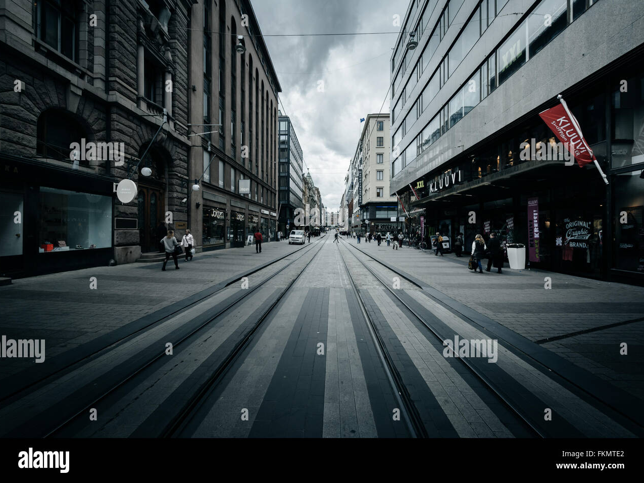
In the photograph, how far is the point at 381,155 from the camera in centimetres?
6422

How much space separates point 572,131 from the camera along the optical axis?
9.81 meters

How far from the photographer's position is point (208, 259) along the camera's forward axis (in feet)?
56.8

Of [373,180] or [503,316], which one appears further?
[373,180]

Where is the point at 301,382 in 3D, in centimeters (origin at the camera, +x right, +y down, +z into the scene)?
(-24, 171, 347)

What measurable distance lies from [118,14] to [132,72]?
2.26m

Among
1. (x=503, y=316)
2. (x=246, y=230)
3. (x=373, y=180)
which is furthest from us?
(x=373, y=180)

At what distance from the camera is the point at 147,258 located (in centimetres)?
1459

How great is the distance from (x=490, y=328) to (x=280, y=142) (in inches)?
2495

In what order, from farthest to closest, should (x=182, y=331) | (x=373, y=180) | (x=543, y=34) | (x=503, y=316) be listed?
(x=373, y=180) > (x=543, y=34) > (x=503, y=316) > (x=182, y=331)

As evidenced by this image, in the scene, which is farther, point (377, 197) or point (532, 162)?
point (377, 197)

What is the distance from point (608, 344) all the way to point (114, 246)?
16471 millimetres

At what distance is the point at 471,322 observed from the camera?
586cm

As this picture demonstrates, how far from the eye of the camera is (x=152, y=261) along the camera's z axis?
14666mm

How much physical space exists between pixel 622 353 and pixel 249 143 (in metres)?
36.3

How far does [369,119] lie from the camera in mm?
67272

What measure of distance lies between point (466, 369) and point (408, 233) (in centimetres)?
3373

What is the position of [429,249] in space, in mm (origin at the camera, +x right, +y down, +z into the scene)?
(10482, 757, 27933)

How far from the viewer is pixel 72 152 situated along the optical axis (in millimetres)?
11482

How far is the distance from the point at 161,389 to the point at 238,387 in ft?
2.86

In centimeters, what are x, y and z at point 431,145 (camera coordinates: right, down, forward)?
(981, -862, 2566)

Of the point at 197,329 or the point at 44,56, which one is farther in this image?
the point at 44,56

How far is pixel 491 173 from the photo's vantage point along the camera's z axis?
1698 cm
